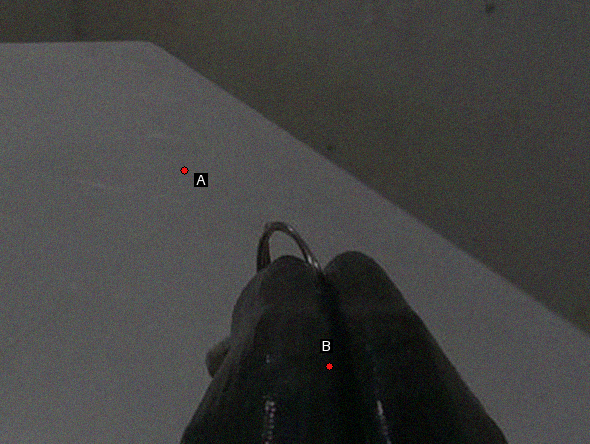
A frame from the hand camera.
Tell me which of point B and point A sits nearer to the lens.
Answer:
Point B
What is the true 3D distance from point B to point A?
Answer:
0.395 m
